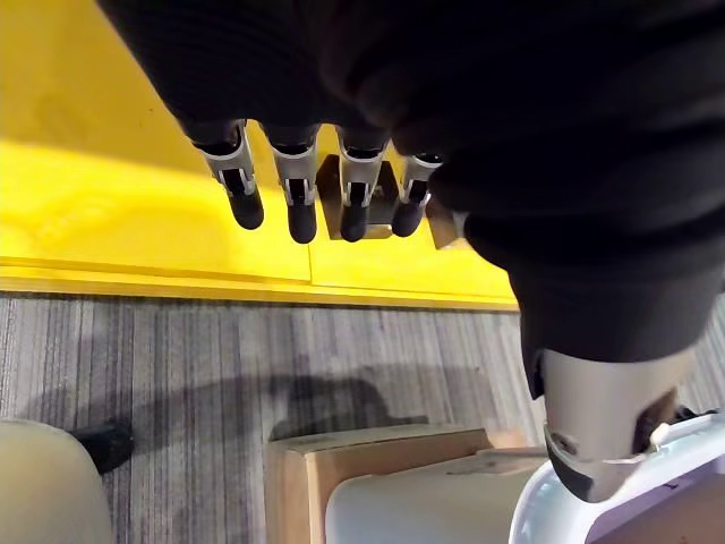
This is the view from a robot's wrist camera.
how far apart the surface at <605, 346> and the surface at <64, 68>
Measure in centimetres. Leave out the unit.
=> 53.1
I'm trying to figure out if the surface at <107, 340> or the surface at <64, 68> is closer to the camera. Which?
=> surface at <64, 68>
In three-dimensional space, how far apart are the surface at <107, 340> and the surface at <483, 292>? Measure in centimetres. Leave out the unit.
=> 56.8
Would you say the surface at <646, 393> or the surface at <39, 116> is farther from the camera?
=> surface at <39, 116>
From the surface at <366, 104>, how far is the surface at <39, 116>? Measure in centimetres. Leave out the unit.
=> 44.4
depth check: the surface at <605, 346> beyond the surface at <483, 292>? (Y/N)
=> N
Depth of the surface at <366, 104> from the viewer? Measure in centimetres. Leave out the unit.
=> 6.5
